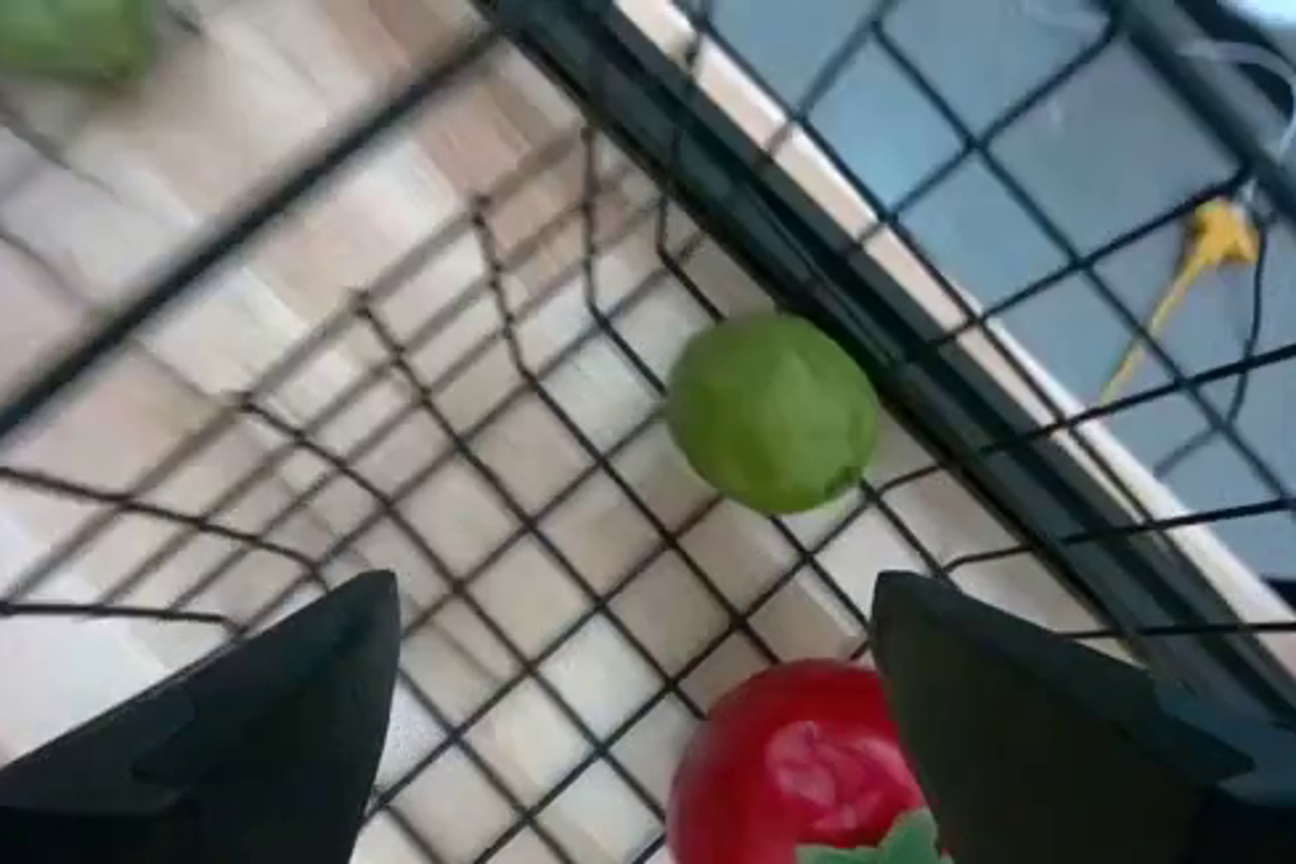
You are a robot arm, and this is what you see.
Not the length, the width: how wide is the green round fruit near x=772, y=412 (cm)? 5.1 centimeters
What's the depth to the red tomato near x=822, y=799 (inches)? 6.7 inches
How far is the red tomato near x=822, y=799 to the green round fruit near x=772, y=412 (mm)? 82 millimeters
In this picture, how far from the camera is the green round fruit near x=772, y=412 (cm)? 19.4 centimeters
